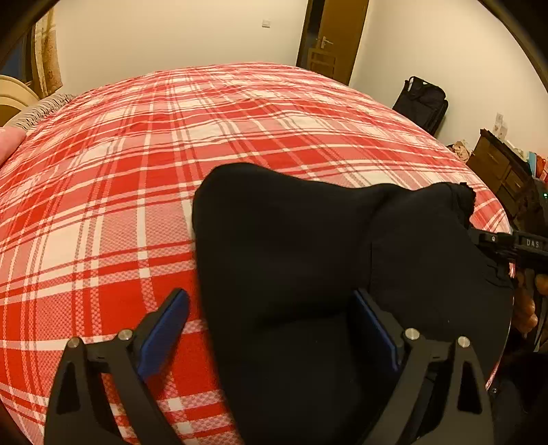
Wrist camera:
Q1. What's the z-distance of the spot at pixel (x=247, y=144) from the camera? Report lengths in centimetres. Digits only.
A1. 23.8

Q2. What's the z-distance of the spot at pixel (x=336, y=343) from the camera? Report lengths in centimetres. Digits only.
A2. 9.5

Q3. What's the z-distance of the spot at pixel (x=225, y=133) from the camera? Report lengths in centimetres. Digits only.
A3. 25.4

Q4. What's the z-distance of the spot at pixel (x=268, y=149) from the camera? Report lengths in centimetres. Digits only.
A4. 23.4

